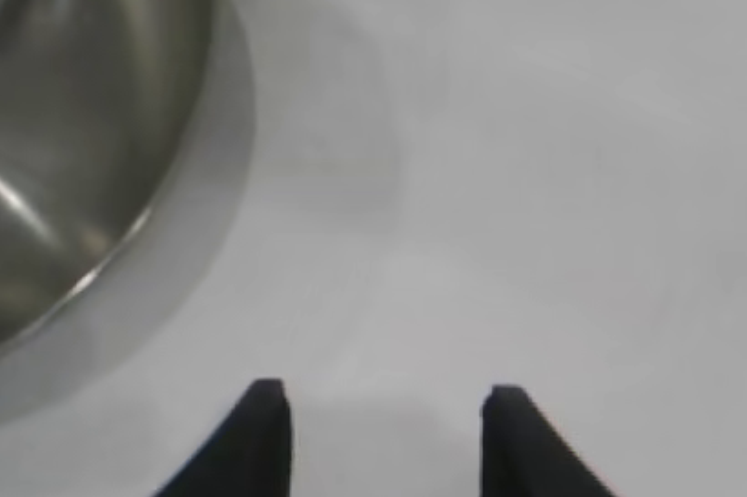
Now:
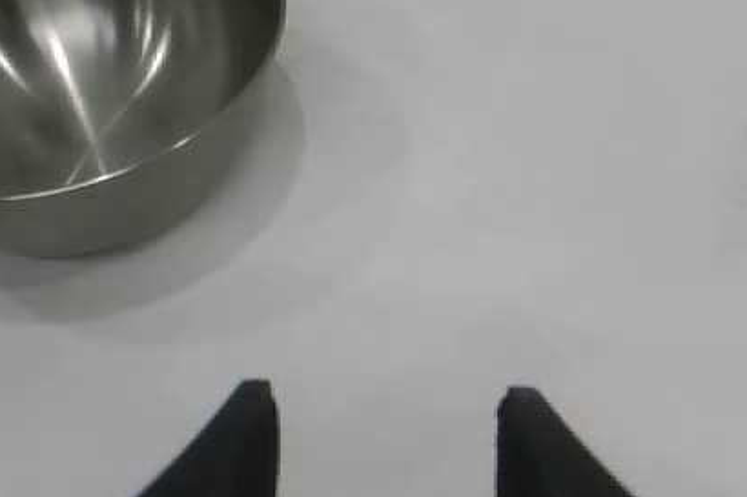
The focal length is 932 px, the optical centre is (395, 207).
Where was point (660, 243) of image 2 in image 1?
[681, 446]
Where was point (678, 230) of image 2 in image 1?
[709, 426]
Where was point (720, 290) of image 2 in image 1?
out of view
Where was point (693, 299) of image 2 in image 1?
out of view
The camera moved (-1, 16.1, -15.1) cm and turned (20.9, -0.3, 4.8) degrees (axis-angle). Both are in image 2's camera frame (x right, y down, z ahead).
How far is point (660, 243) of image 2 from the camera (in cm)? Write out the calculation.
In image 1: (681, 446)
Lens distortion: small
Without the rotation = (681, 446) rotated by (-20.9, 0.3, -4.8) degrees = (777, 834)
Parallax in y = 834 - 243 = 591 px
Pixels from centre = 834 - 207 = 627 px
Depth = (focal length * move down - pixels from centre * move ahead) / parallax = (932 * 16.1 - 627 * (-15.1)) / 591 = (15005.2 - (-9467.7)) / 591 = 24472.9 / 591 = 41.4 cm
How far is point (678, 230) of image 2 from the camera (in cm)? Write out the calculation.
In image 1: (709, 426)
Lens distortion: small
Without the rotation = (709, 426) rotated by (-20.9, 0.3, -4.8) degrees = (804, 804)
Parallax in y = 804 - 230 = 574 px
Pixels from centre = 804 - 207 = 597 px
Depth = (focal length * move down - pixels from centre * move ahead) / parallax = (932 * 16.1 - 597 * (-15.1)) / 574 = (15005.2 - (-9014.7)) / 574 = 24019.9 / 574 = 41.8 cm
